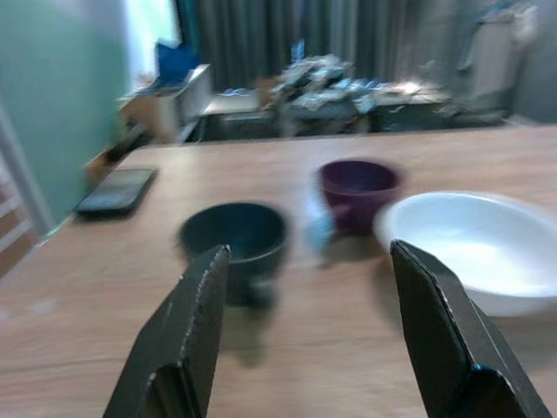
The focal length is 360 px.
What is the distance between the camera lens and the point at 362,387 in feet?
0.850

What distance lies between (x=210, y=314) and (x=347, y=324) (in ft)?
0.843

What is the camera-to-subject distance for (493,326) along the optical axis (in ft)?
0.233

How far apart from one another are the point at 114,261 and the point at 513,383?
437 mm

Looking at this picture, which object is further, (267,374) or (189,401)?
(267,374)

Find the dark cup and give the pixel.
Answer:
(232, 238)

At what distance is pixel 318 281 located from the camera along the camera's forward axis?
1.197 feet

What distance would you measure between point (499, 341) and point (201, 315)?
0.195 ft

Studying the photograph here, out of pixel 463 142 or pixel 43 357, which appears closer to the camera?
pixel 43 357

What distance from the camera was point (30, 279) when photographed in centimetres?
40.8

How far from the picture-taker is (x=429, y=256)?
9.1cm

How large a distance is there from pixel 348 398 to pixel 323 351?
0.044 m

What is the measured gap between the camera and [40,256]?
0.453m

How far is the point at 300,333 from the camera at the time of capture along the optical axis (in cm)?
30.9

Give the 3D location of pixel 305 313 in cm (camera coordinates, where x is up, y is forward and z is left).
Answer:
(-9.7, 32.8, -2.3)

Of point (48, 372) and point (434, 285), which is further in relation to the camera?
point (48, 372)

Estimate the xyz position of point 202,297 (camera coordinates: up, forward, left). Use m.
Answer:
(-0.020, 0.079, 0.017)

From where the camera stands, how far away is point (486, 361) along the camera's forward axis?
0.209ft
